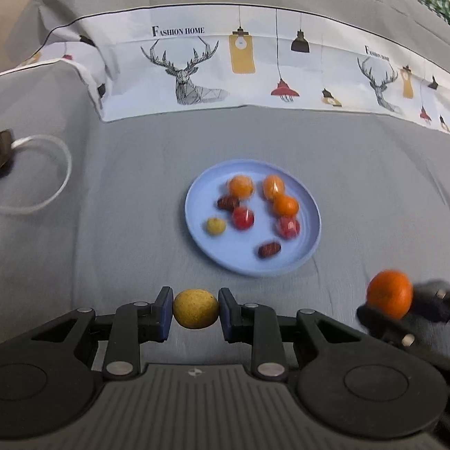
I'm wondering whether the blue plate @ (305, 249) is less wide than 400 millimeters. Yes
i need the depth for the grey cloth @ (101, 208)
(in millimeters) Along the camera's viewing axis, the grey cloth @ (101, 208) is 381 millimeters out.
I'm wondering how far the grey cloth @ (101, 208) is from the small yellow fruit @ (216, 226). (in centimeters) The segment joining the small yellow fruit @ (216, 226) and the grey cloth @ (101, 208) has a length of 18.1 centimeters.
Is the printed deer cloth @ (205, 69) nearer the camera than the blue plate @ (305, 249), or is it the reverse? Of the printed deer cloth @ (205, 69) and the blue plate @ (305, 249), the camera is closer to the blue plate.
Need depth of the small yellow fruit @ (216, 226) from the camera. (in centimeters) The small yellow fruit @ (216, 226) lies at roughly 34.5 centimeters from the camera.
